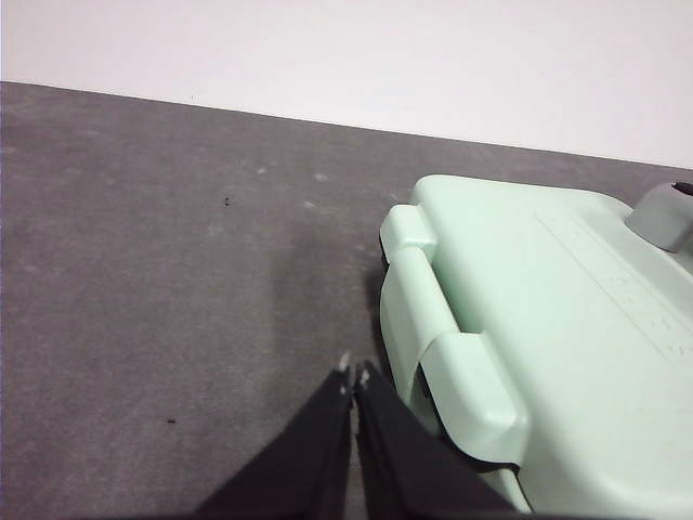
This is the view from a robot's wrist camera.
Query: Give me the range from the camera to pixel (407, 129).
A) 724 mm B) 380 mm C) 1380 mm D) 2630 mm
Result: A
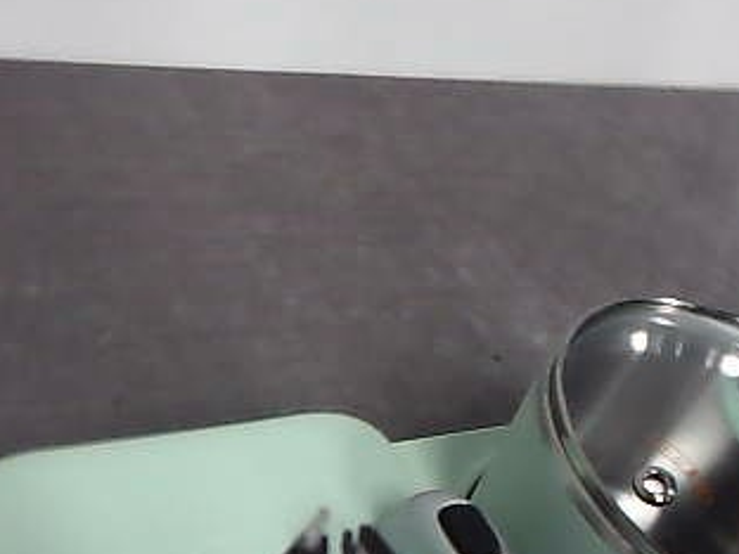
Query: Give me the range from the camera to pixel (76, 337).
A) 354 mm B) 754 mm C) 1100 mm D) 516 mm
Result: D
